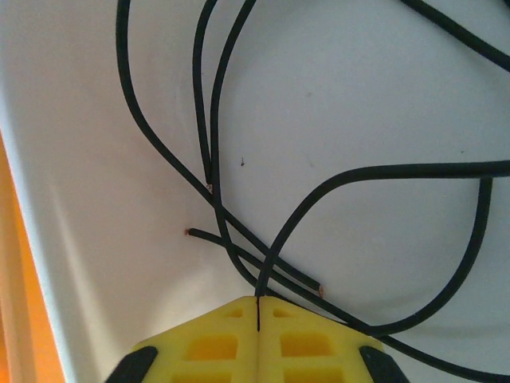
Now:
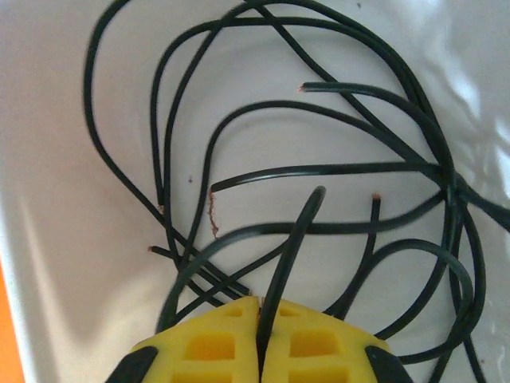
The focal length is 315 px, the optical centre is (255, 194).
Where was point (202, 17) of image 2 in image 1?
out of view
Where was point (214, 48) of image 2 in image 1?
out of view
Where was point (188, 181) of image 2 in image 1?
[240, 164]
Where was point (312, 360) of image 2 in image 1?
on the gripper
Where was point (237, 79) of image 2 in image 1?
[295, 36]
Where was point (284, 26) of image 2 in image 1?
out of view
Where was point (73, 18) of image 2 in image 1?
out of view
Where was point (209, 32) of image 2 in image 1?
out of view
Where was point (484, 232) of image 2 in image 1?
out of view
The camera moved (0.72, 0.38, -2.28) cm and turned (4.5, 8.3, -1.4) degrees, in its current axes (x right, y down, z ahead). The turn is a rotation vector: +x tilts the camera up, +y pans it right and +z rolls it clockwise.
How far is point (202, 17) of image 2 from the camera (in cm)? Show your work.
Same point in image 1: out of view, so can't triangulate
Depth ≈ 13.2 cm
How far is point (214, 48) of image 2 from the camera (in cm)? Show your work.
Same point in image 1: out of view, so can't triangulate
Depth ≈ 14.2 cm
